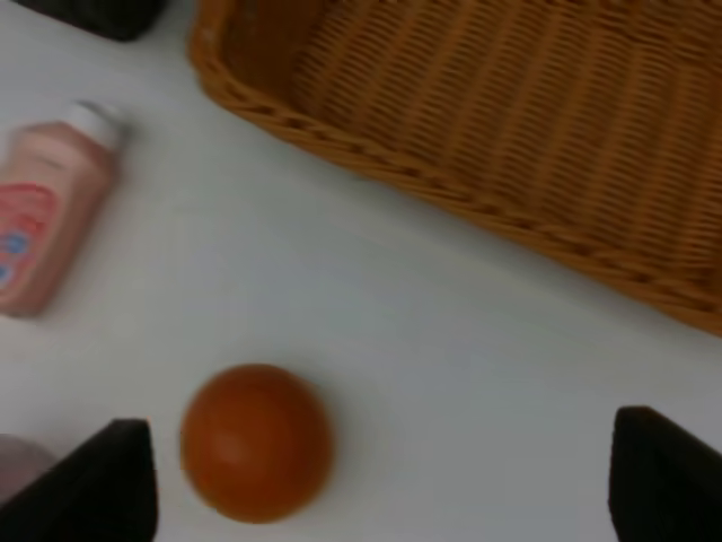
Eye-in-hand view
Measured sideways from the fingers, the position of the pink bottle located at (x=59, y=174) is 0.139 metres left.
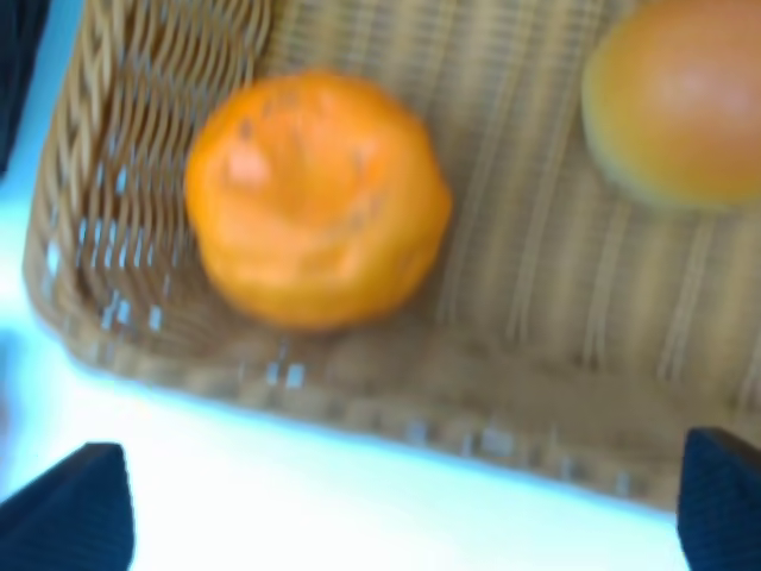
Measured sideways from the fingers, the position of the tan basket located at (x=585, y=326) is 0.065 metres right.
